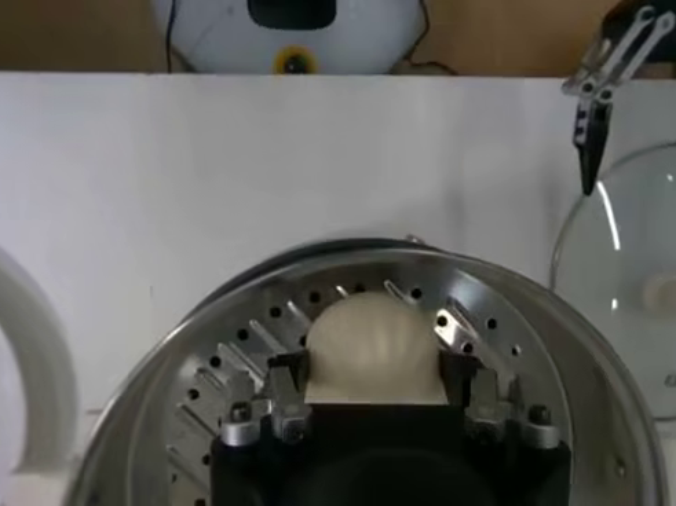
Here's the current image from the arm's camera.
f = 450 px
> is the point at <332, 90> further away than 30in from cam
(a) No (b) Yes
(a)
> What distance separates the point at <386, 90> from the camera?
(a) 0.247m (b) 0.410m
(b)
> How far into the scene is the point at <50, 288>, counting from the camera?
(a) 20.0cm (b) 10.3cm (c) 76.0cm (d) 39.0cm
(d)
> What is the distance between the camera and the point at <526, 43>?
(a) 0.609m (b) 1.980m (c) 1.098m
(c)
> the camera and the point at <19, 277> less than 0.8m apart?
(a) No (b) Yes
(b)
